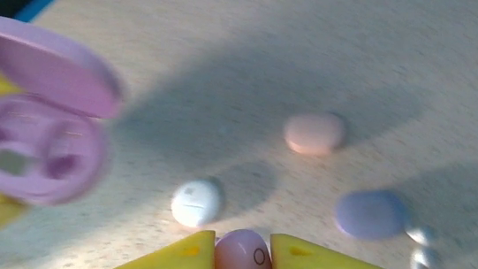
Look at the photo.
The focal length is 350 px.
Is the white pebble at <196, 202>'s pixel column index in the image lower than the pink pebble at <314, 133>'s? yes
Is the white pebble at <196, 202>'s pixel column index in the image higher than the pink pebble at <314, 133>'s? no
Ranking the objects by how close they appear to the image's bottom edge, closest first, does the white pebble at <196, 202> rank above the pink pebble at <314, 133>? yes
